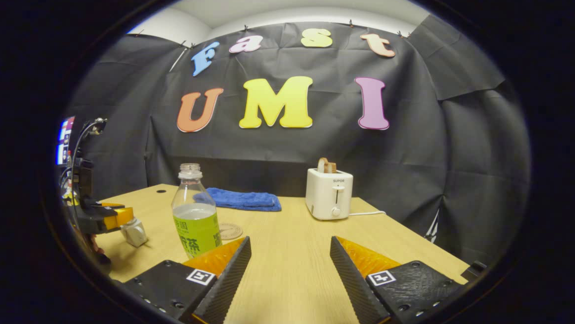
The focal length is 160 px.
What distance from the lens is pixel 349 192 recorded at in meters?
0.468

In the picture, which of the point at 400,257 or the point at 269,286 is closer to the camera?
the point at 269,286

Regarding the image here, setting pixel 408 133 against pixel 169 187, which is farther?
pixel 169 187

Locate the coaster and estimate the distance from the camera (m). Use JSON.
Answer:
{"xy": [230, 230], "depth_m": 0.375}

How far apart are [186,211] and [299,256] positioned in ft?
0.829

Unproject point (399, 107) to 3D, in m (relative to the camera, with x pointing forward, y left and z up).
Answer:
(0.612, -0.558, 0.324)

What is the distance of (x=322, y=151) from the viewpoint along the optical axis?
0.699 metres

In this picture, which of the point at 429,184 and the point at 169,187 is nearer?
the point at 429,184

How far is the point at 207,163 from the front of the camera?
78.7 cm

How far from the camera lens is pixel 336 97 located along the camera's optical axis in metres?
0.694

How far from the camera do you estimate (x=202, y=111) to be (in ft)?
2.685

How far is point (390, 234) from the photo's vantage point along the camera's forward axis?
340mm

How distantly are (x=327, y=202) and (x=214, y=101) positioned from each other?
85.4 centimetres

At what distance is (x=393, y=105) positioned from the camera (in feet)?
2.030

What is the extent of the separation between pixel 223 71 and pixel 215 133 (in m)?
0.507

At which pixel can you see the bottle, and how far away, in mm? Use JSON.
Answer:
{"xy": [195, 219], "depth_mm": 155}

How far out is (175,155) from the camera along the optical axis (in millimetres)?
830

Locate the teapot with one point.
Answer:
(135, 232)

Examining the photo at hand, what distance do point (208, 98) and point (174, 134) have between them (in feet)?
1.141

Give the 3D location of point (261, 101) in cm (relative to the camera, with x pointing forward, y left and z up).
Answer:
(75.6, 13.6, 35.1)
